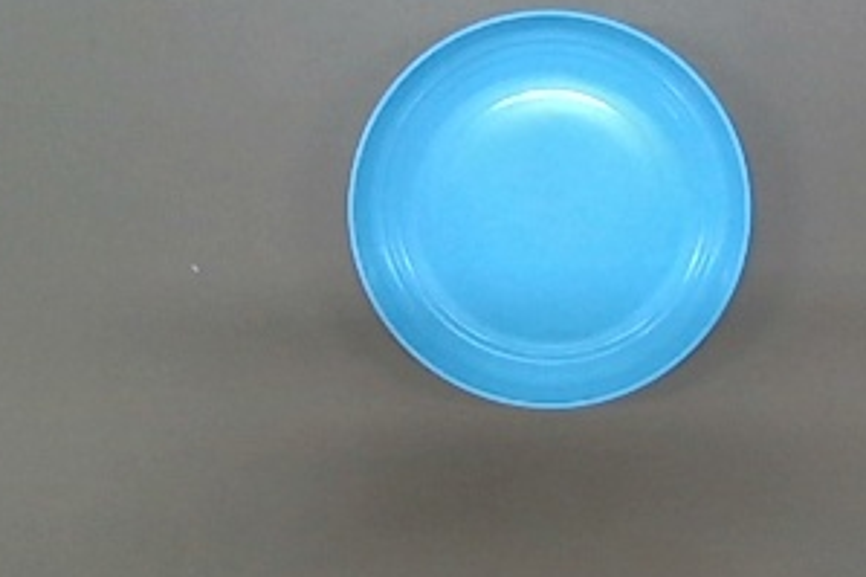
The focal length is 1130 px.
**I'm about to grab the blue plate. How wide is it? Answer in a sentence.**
The blue plate has a width of 19.8 cm.

